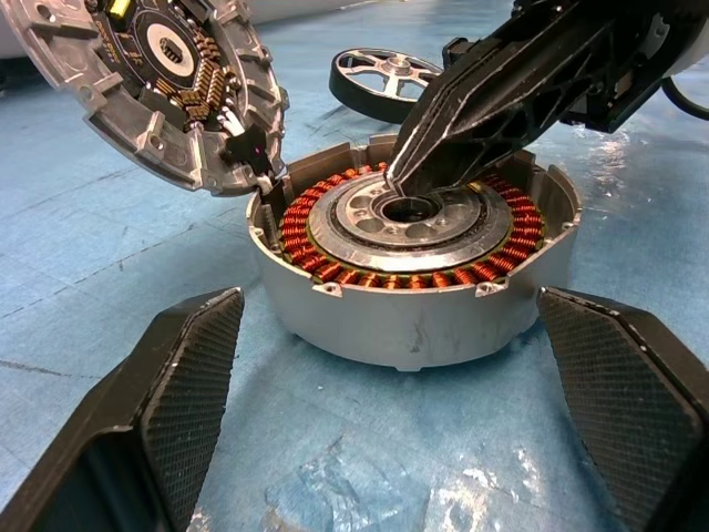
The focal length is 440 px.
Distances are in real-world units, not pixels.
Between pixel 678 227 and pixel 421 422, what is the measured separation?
5.27 inches

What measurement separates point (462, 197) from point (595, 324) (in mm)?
65

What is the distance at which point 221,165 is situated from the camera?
12.7 centimetres

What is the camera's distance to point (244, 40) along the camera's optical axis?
0.154 metres

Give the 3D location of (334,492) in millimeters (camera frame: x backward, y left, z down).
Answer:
(-96, 5, 50)

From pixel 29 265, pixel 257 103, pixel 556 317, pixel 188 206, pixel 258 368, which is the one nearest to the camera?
pixel 556 317

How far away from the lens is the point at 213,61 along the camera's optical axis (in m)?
0.143

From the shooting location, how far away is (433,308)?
96mm

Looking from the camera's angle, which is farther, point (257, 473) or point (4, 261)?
point (4, 261)

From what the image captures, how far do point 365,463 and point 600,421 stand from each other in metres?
0.051

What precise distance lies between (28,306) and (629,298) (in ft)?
0.681

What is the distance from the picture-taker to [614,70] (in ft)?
0.415

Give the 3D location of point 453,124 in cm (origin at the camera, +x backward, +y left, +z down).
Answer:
(-11.3, -2.5, -3.7)

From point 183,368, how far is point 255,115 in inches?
4.13

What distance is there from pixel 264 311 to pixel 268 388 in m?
0.033

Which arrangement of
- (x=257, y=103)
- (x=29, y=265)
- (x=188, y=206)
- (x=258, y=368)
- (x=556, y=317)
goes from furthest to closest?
1. (x=188, y=206)
2. (x=29, y=265)
3. (x=257, y=103)
4. (x=258, y=368)
5. (x=556, y=317)

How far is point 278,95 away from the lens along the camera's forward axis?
162mm

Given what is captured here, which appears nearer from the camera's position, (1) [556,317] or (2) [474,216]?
(1) [556,317]

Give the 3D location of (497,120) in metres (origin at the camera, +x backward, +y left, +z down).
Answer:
(-0.115, -0.038, -0.039)

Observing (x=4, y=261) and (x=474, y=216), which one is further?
(x=4, y=261)

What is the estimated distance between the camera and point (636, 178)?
19.9 centimetres

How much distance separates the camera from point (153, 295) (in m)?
0.157

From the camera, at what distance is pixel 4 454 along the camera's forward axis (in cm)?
11.0
